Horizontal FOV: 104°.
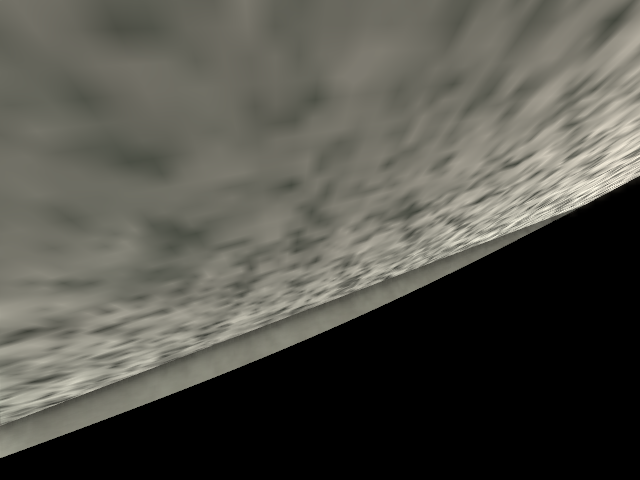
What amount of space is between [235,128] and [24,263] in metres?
0.136

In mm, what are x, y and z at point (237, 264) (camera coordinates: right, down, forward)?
(-76, 23, 229)

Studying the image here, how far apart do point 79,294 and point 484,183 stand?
39.9cm

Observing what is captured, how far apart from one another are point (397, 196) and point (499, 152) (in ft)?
0.355

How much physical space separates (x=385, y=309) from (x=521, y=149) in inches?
12.58

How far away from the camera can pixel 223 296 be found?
0.934 feet

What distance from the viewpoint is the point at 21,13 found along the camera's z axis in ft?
0.207

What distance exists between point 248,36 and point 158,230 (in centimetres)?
11.7

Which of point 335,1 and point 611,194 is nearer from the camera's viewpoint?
point 611,194

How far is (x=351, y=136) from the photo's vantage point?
0.145 m

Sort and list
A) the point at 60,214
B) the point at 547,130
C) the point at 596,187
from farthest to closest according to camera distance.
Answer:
the point at 596,187, the point at 547,130, the point at 60,214

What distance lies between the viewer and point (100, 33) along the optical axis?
7.1 cm

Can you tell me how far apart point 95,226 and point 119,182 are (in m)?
0.036

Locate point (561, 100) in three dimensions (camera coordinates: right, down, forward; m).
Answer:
(0.195, -0.113, 0.201)

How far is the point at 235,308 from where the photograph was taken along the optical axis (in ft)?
1.116

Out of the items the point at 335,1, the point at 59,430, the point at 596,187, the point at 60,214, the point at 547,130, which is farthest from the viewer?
the point at 596,187

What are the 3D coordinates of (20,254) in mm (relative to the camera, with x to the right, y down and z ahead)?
(-152, 7, 126)

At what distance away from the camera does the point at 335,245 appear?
0.283 meters

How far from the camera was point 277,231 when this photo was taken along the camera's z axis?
0.676 ft

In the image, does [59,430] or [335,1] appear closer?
[335,1]

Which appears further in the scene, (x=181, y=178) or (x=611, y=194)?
(x=181, y=178)

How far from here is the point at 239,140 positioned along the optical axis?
0.390ft

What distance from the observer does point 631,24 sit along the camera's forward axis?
6.12 inches
